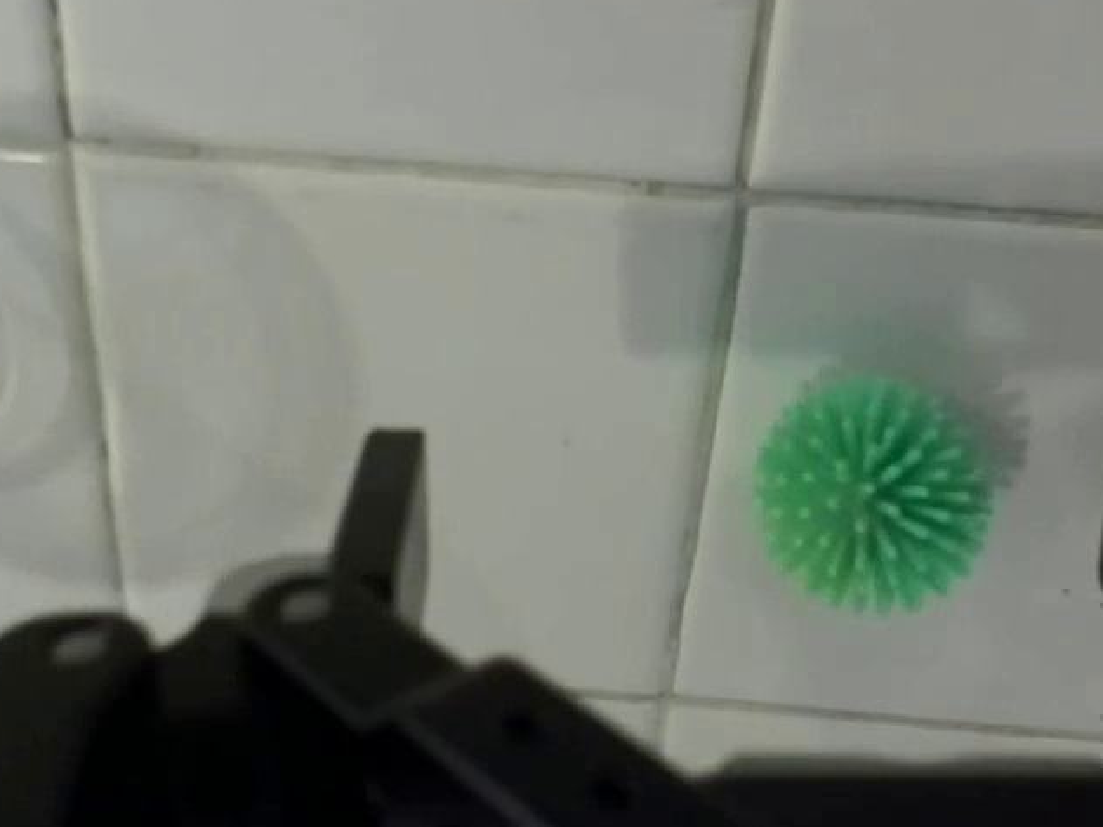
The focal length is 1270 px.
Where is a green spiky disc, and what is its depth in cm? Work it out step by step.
Position in the image: (872, 496)
Opposite edges: (756, 462), (985, 528)
Size in the image = sqrt((985 - 756)**2 + (528 - 462)**2) = 238 px
Real size ~ 4.0 cm
Distance from the camera = focal length * real size / size in the image = 1270 * 4.0 / 238 = 21.3 cm
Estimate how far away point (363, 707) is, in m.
0.097
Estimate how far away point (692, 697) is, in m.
0.262
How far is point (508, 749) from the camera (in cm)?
8.9
